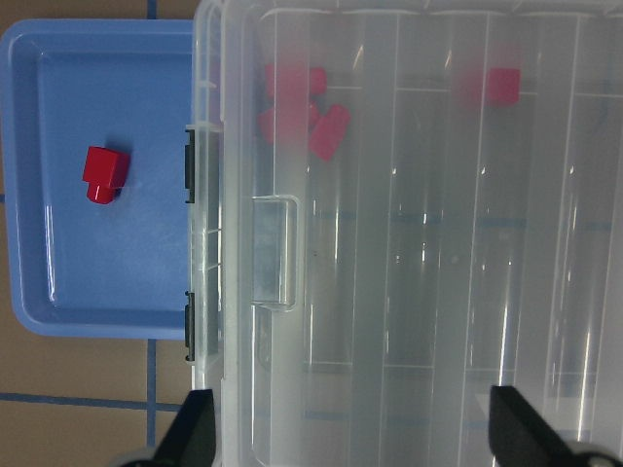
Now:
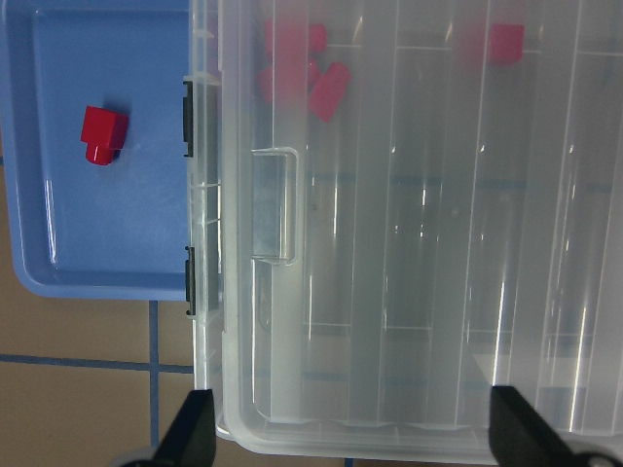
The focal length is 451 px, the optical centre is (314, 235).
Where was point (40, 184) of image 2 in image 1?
[41, 222]
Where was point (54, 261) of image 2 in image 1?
[52, 299]
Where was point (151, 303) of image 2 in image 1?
[149, 341]
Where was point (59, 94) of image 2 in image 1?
[62, 134]
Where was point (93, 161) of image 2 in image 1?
[95, 200]
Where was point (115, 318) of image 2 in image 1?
[113, 356]
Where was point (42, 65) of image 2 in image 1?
[45, 106]
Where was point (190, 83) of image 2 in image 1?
[192, 131]
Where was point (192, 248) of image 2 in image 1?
[192, 294]
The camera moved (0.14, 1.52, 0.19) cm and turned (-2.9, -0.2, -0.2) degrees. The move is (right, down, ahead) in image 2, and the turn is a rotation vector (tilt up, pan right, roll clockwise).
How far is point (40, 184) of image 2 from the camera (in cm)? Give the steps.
In image 1: (41, 222)
Lens distortion: small
Without the rotation = (41, 222) rotated by (2.9, 0.2, 0.2) degrees = (42, 198)
Disparity in y = 198 - 184 = 14 px
Pixels from centre = 198 - 235 = -37 px
Depth = (focal length × move down - pixels from centre × move ahead) / disparity = (451 × 1.52 - (-37) × 0.19) / 14 = (685.52 - (-7.03)) / 14 = 692.55 / 14 = 49.5 cm
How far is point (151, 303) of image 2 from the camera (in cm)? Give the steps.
In image 1: (149, 341)
Lens distortion: small
Without the rotation = (149, 341) rotated by (2.9, 0.2, 0.2) degrees = (152, 316)
Disparity in y = 316 - 303 = 13 px
Pixels from centre = 316 - 235 = 81 px
Depth = (focal length × move down - pixels from centre × move ahead) / disparity = (451 × 1.52 - 81 × 0.19) / 13 = (685.52 - 15.39) / 13 = 670.13 / 13 = 51.5 cm
